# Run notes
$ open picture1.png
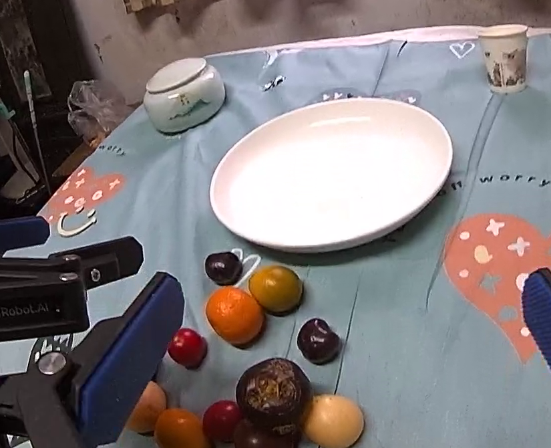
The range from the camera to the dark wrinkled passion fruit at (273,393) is 227mm.
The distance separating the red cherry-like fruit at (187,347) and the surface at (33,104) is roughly 1765mm.
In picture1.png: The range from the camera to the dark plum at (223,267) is 369mm.
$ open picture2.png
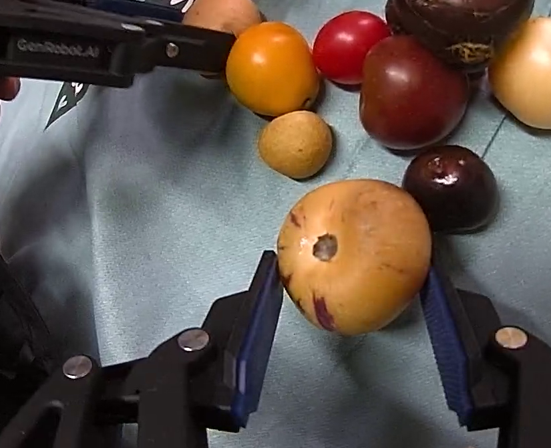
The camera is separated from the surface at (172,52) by 142mm.
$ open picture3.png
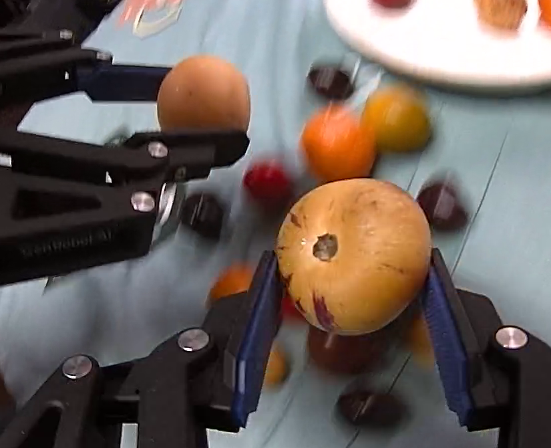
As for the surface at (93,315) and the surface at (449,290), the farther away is the surface at (93,315).
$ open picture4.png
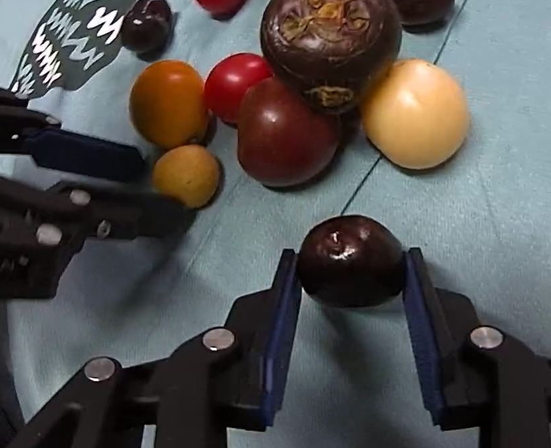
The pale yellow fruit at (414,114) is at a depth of 121mm.
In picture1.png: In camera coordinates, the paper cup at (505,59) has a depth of 423mm.
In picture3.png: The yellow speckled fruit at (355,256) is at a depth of 98mm.
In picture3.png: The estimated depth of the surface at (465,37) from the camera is 249mm.
